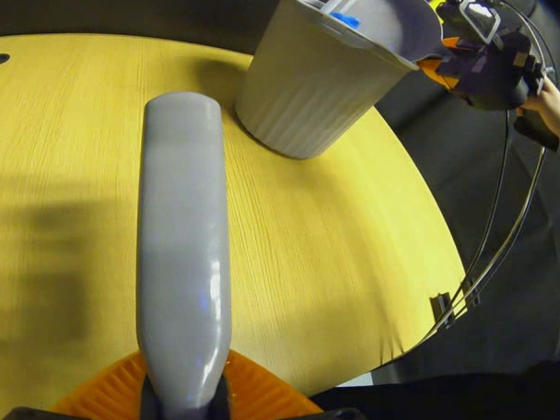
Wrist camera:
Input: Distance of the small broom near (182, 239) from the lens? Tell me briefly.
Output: The small broom near (182, 239) appears at a camera distance of 10.4 cm.
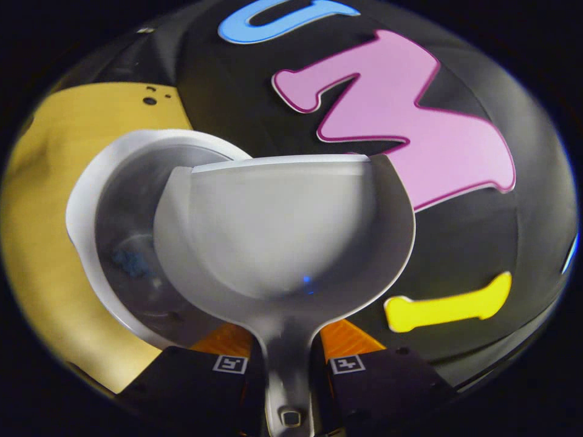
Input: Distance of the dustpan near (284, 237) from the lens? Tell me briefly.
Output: The dustpan near (284, 237) appears at a camera distance of 16.4 cm.
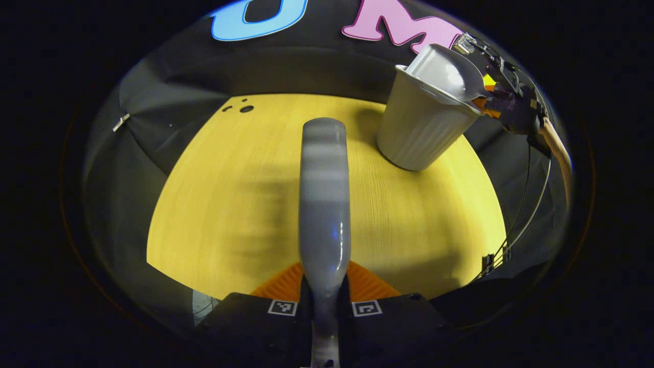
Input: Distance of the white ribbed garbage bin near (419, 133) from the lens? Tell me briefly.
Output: The white ribbed garbage bin near (419, 133) appears at a camera distance of 25.5 cm.
